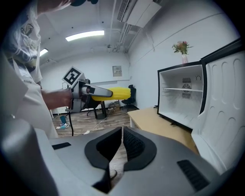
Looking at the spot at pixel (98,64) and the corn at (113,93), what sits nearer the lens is the corn at (113,93).
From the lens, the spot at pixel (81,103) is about 0.185 metres away.
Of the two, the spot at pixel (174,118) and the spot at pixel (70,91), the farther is the spot at pixel (174,118).
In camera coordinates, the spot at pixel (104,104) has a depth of 2.072 metres.
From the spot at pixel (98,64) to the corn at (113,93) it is 2.939 metres.
